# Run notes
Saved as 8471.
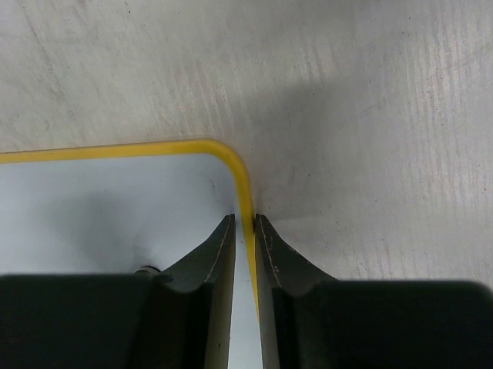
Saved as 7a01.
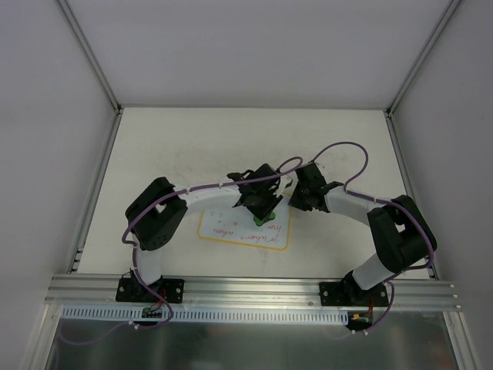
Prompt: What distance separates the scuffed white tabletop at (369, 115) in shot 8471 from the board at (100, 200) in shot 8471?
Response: 15.8 cm

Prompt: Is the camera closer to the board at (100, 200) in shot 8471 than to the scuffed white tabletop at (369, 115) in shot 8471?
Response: No

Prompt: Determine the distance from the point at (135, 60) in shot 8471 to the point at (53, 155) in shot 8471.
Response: 8.8 cm

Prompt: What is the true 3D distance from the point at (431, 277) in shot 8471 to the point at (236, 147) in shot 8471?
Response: 10.6 cm

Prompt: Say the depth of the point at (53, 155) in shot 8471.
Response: 18.5 cm

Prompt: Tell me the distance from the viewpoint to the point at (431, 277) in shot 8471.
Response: 13.5 cm

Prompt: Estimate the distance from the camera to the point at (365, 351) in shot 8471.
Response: 3.1 cm

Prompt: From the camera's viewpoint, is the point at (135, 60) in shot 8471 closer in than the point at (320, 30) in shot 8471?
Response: No

